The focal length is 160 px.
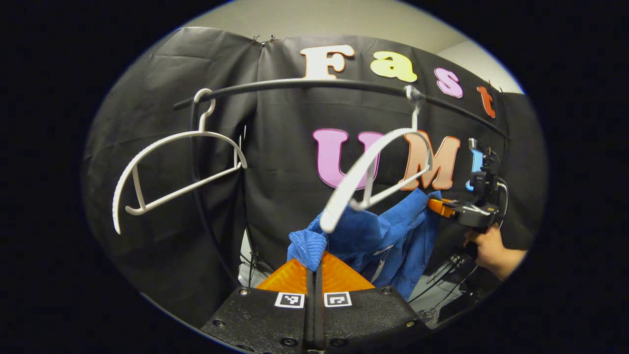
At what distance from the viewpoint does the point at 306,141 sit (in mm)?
656

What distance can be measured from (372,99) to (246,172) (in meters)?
0.685

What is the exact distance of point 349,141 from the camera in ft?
2.031

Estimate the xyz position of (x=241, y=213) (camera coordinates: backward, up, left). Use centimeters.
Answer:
(-71.7, -19.8, 37.1)

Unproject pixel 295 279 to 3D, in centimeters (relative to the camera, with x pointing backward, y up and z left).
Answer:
(-8.5, -7.7, 1.3)

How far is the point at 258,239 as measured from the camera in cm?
81.6

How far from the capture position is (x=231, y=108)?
520mm

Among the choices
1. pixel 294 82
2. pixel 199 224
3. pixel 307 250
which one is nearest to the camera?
pixel 307 250

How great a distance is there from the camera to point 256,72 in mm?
587

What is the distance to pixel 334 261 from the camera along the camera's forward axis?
0.367ft

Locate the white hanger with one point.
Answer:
(373, 172)

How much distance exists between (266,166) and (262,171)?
1.37 inches

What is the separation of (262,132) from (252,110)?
0.428 ft

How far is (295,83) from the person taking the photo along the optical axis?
7.32 inches

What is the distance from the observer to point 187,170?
0.396 meters

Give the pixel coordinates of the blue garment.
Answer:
[388, 241]

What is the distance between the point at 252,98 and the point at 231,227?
0.701 m

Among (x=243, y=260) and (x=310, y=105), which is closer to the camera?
(x=310, y=105)
